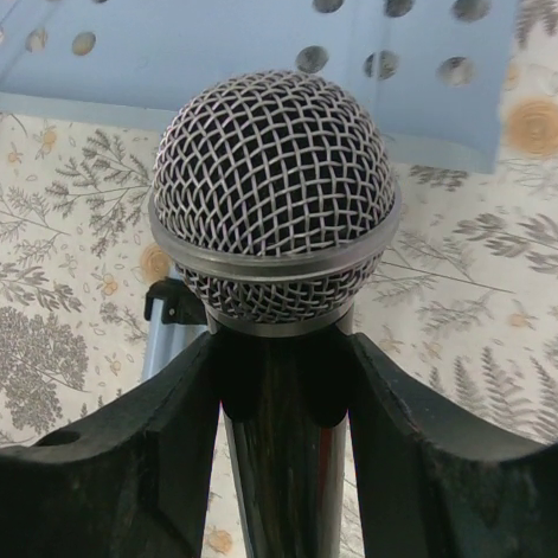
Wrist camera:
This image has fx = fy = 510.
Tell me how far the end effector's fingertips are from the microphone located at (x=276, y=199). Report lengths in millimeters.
Close to 60 millimeters.
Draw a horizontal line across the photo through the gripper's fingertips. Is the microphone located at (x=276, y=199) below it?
No.
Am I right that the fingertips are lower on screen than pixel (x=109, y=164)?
Yes.
